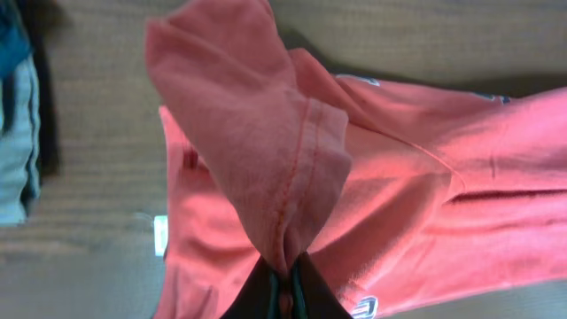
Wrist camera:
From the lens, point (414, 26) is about 277mm away.
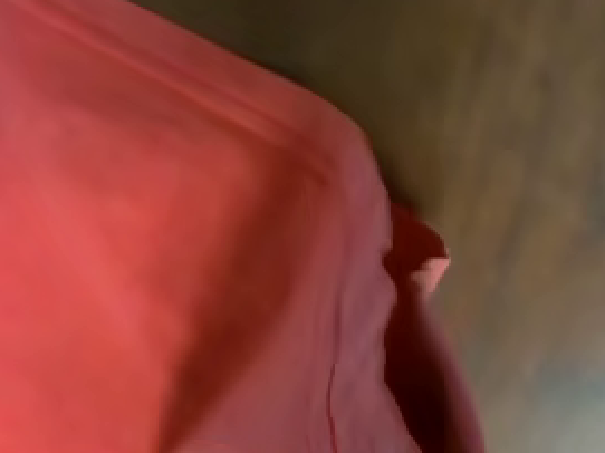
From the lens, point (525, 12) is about 199mm away.
